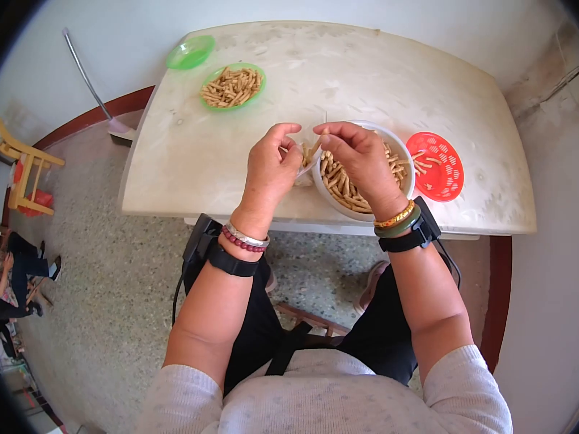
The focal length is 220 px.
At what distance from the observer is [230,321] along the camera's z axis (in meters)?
0.28

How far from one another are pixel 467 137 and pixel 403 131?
25.6 cm

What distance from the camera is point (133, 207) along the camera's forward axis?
1.495 feet

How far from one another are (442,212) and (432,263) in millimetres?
262

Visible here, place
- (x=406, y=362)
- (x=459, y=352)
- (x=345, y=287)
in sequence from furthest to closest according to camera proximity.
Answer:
(x=345, y=287) > (x=406, y=362) > (x=459, y=352)

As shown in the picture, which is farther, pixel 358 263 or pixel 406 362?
pixel 358 263

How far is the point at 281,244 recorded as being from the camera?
85.9 centimetres

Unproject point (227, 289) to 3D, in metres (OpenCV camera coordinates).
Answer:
(-0.080, 0.091, 0.264)

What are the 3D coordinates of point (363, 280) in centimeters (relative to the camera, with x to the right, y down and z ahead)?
(28.9, 25.0, 82.1)

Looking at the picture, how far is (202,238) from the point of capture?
27.7 cm

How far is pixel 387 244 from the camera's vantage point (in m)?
0.29

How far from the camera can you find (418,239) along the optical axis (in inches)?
9.85

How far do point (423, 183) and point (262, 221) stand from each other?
387 millimetres

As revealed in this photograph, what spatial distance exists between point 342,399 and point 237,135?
1.743ft

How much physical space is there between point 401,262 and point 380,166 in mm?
135

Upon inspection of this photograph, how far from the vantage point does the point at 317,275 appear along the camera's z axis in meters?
0.85

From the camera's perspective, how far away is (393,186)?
9.97 inches

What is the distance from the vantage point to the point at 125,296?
818 millimetres

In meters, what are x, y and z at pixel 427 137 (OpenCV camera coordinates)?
(0.321, -0.190, 0.425)

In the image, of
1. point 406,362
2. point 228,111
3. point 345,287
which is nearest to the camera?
point 406,362

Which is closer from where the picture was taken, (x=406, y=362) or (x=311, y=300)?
(x=406, y=362)

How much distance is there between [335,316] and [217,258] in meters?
0.71
